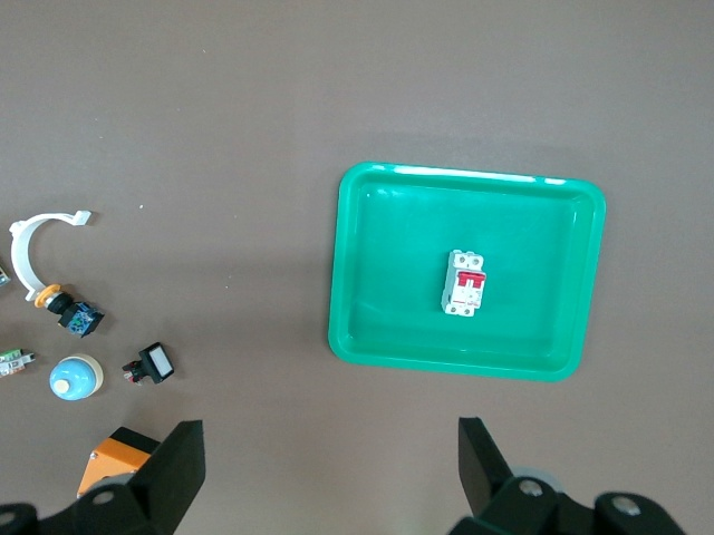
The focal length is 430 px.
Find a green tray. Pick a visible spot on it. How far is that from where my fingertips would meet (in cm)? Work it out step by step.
Where the fingertips would meet: pixel (331, 426), depth ≈ 16.4 cm
Green tray: pixel (533, 227), depth ≈ 56.5 cm
Ahead = object depth - fingertip depth = 56.5 - 16.4 = 40.1 cm
Right of the fingertips ≈ 23.9 cm
Down from the fingertips ≈ -11.4 cm
Distance = √(ahead² + right² + down²) = √(40.1² + 23.9² + (-11.4)²) = 48.1 cm
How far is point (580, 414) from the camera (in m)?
0.60
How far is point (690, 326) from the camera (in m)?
0.57
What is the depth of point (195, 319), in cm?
60.5
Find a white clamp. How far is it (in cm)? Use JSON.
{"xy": [20, 229], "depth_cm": 57.1}
